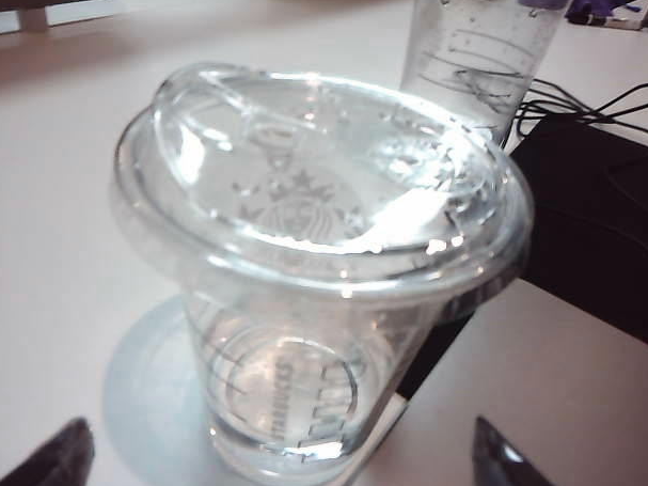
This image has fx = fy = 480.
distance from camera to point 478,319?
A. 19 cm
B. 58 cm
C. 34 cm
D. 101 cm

A

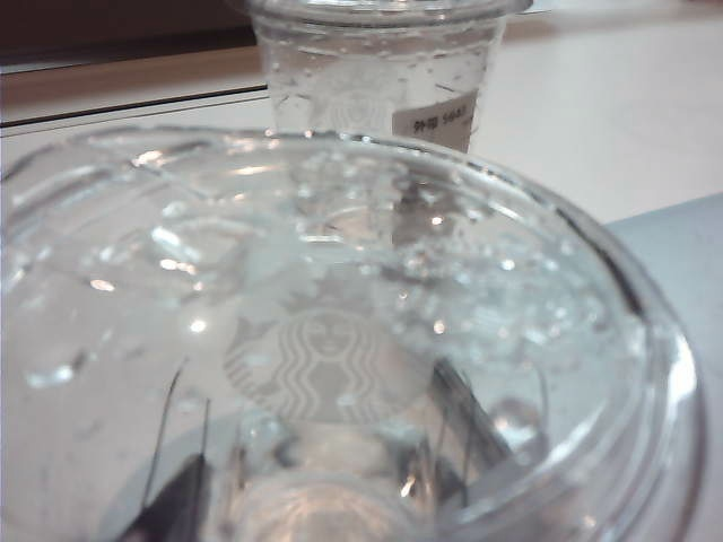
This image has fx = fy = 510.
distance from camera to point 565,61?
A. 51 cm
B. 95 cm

A

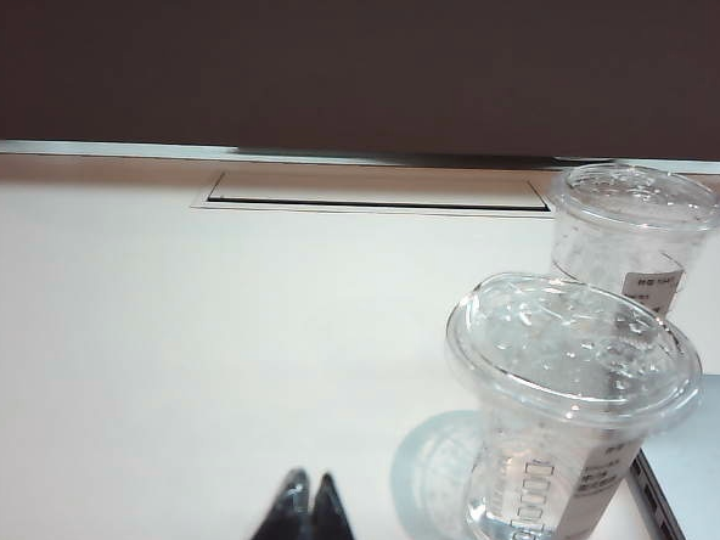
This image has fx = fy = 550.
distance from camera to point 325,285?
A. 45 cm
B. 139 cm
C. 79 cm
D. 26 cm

A

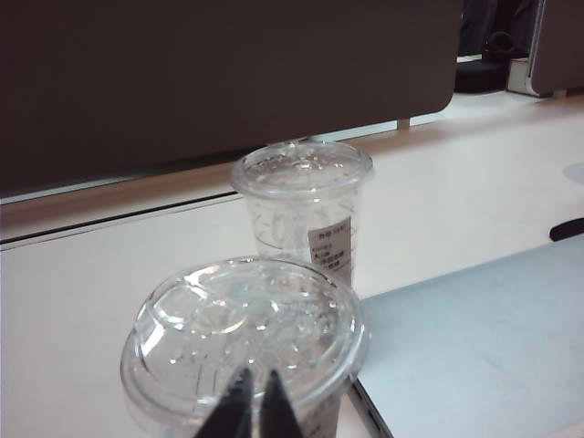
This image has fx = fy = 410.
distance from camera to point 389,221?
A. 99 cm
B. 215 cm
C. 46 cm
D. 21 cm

C

